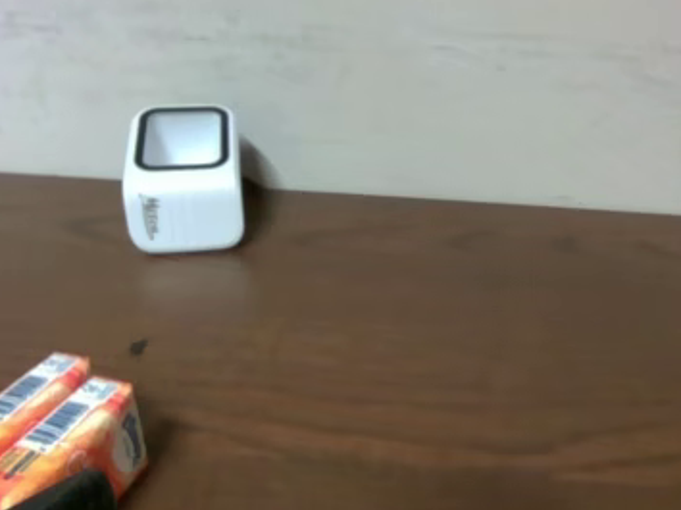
[request] Can you estimate how wide the scanner actually is?
[reply] About 8.8 cm
